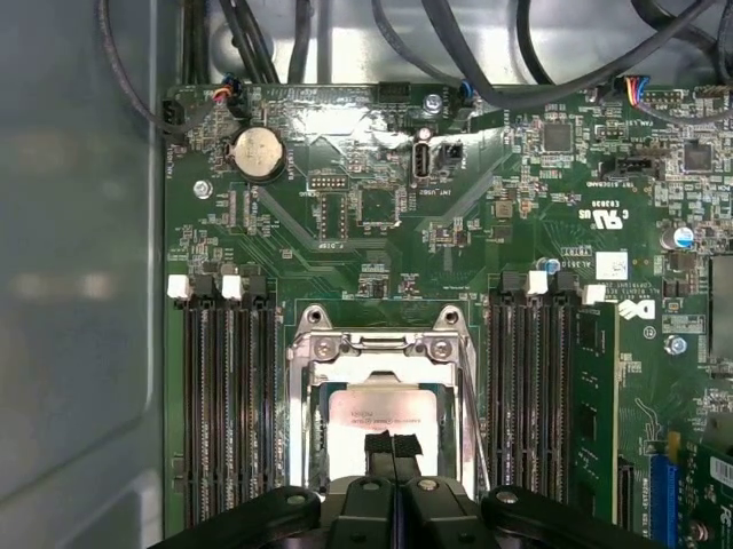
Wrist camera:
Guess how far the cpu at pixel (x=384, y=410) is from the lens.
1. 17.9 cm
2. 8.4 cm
1
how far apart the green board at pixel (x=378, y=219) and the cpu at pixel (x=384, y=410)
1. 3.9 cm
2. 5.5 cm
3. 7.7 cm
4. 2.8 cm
3
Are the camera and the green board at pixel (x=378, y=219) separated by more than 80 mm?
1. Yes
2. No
1
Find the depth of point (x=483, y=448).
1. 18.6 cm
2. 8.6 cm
1
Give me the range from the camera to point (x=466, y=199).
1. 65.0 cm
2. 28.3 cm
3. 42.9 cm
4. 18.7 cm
4
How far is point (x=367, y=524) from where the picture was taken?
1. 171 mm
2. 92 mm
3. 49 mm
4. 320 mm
2
